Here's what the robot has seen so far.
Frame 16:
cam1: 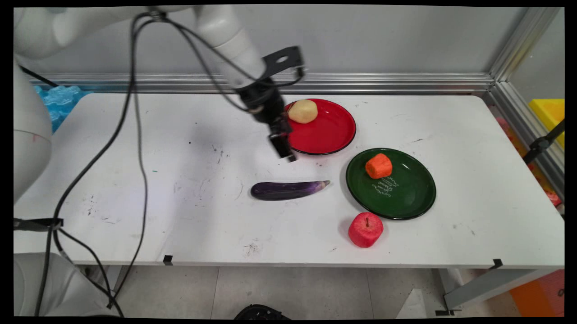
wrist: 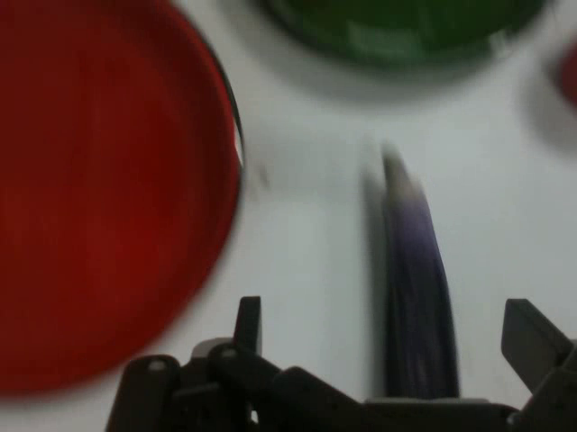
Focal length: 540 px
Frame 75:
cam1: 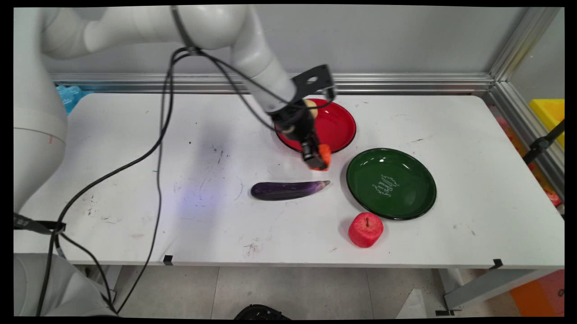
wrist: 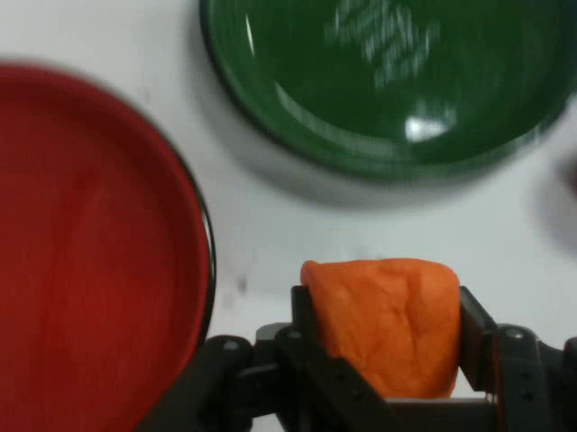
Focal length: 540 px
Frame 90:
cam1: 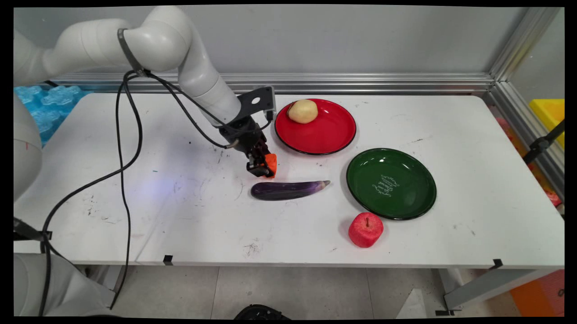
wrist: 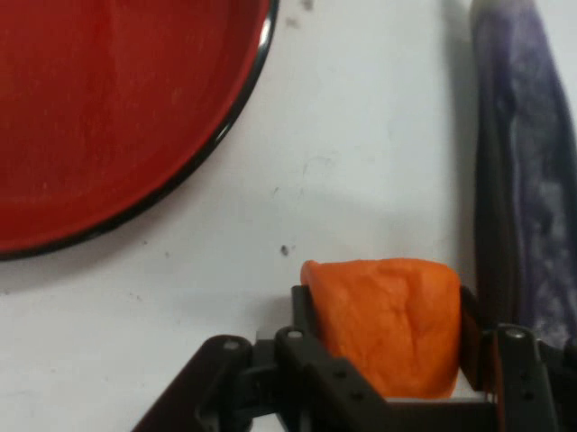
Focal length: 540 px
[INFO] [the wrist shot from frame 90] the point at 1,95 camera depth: 237 mm.
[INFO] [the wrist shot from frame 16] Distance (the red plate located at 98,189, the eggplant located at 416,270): 191 mm.
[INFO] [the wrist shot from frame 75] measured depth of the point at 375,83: 336 mm.
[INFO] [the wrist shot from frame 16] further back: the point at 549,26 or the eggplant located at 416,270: The point at 549,26.
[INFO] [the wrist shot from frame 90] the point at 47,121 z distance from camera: 235 mm.
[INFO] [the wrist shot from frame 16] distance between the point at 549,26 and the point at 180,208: 274 mm.
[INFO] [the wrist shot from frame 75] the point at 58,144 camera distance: 305 mm.
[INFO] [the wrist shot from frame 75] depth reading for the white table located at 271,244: 316 mm.
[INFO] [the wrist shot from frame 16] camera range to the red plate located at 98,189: 326 mm.
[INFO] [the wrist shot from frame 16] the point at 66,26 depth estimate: 333 mm.
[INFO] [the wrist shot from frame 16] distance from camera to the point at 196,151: 323 mm.
